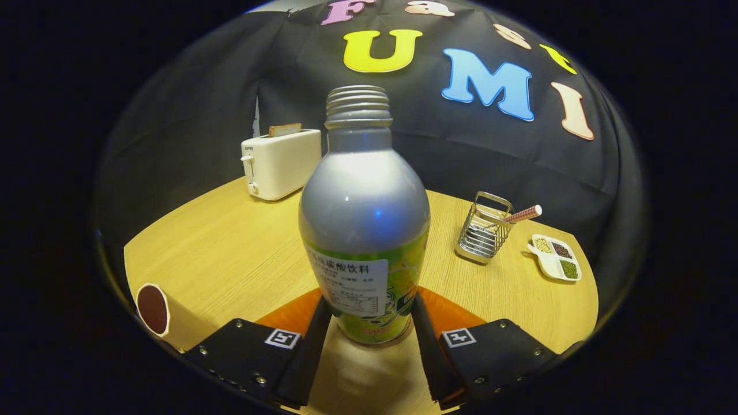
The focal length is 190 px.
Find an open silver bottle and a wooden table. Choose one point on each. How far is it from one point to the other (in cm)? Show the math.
Open silver bottle: at (364, 202), depth ~ 6.7 cm
Wooden table: at (231, 253), depth ~ 25.5 cm
Gap in the image plane ~ 25.9 cm
Depth gap = 25.5 - 6.7 = 18.8 cm
Total distance = sqrt(gap in the image plane**2 + depth gap**2) = sqrt(25.9**2 + 18.8**2) = 32.0 cm
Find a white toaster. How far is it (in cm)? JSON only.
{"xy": [281, 165], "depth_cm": 37.3}
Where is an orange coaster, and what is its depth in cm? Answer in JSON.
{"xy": [291, 314], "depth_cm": 9.3}
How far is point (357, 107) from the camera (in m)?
0.064
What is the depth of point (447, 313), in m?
0.095
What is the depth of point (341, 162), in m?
0.072
